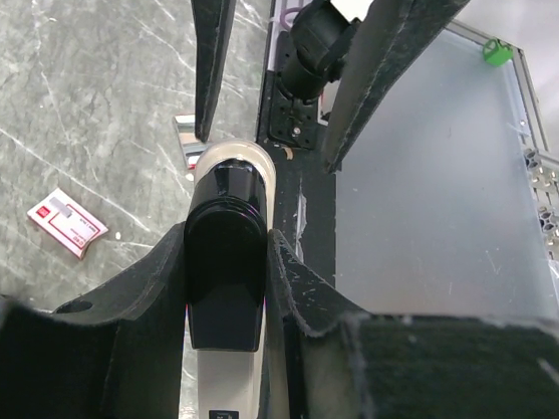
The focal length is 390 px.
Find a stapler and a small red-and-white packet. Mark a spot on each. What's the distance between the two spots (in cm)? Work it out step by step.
Stapler: at (225, 288), depth ≈ 8.9 cm
Small red-and-white packet: at (67, 224), depth ≈ 38.2 cm
Difference across the image ≈ 17.0 cm
Depth difference = 38.2 - 8.9 = 29.3 cm
Straight-line distance = √(difference across the image² + depth difference²) = √(17.0² + 29.3²) = 33.9 cm
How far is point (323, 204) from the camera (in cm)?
50.3
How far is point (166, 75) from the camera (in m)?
0.51
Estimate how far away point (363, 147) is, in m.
0.57
